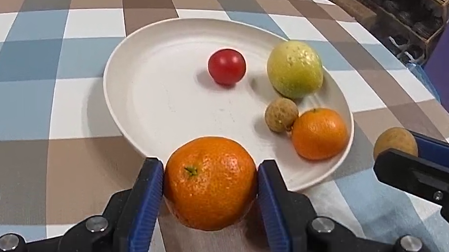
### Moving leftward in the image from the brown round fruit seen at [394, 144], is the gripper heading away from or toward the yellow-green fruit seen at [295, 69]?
toward

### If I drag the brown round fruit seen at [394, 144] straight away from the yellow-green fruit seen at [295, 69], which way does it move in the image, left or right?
right

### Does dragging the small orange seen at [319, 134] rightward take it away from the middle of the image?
yes

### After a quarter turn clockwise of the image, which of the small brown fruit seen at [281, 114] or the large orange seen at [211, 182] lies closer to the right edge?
the small brown fruit

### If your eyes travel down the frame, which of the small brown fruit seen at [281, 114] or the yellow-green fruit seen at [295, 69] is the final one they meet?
the small brown fruit

